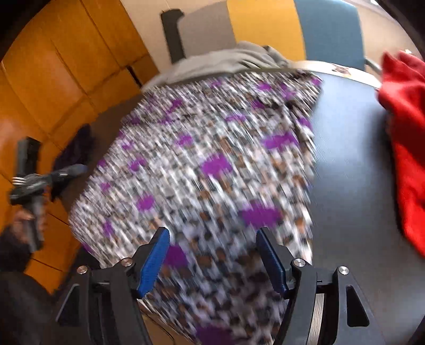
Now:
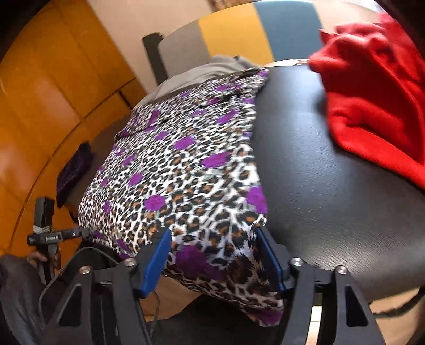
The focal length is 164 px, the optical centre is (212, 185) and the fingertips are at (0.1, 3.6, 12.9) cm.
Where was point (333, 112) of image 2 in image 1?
[407, 185]
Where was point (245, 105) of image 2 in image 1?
[303, 128]
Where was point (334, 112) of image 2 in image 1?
[408, 185]
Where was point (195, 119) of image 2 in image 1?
[232, 128]
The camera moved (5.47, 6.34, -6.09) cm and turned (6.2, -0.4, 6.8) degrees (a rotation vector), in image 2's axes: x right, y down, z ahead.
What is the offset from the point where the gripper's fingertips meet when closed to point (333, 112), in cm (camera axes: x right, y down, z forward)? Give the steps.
In image 1: (407, 185)
Lens distortion: too large to triangulate
Depth ≈ 14.4 cm
Right of the camera ≈ 14.7 cm
Down from the camera ≈ -8.9 cm
Offset = (right, down, depth) − fingertips = (14.7, -8.9, 14.4) − (0.1, 3.6, 12.9) = (14.6, -12.5, 1.5) cm
Between the fingers? no
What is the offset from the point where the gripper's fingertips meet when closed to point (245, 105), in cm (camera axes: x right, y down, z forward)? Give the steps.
In image 1: (303, 128)
Lens distortion: too large to triangulate
Depth ≈ 23.8 cm
Right of the camera ≈ 5.4 cm
Down from the camera ≈ -13.0 cm
Offset = (right, down, depth) − fingertips = (5.4, -13.0, 23.8) − (0.1, 3.6, 12.9) = (5.3, -16.6, 10.9) cm
Between the fingers? no
